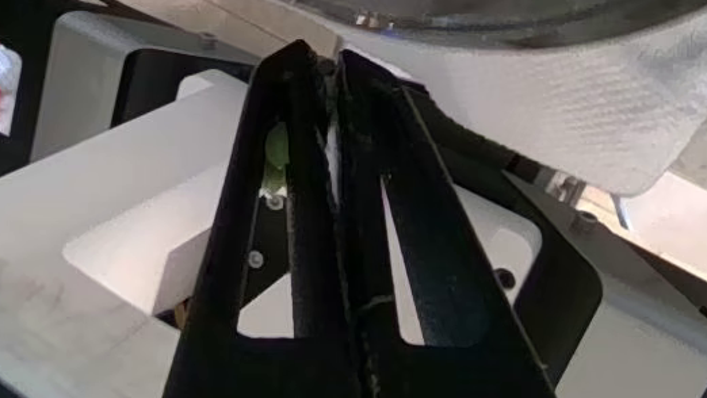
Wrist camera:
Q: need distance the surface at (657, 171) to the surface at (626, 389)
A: Somewhere around 99mm.
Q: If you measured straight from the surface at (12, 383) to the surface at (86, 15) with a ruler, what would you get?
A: Just about 293mm.
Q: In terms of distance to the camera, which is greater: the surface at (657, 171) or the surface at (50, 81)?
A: My answer is the surface at (50, 81).
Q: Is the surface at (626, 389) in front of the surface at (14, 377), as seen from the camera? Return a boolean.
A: false
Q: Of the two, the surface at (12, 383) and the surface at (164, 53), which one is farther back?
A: The surface at (164, 53), it's more distant.
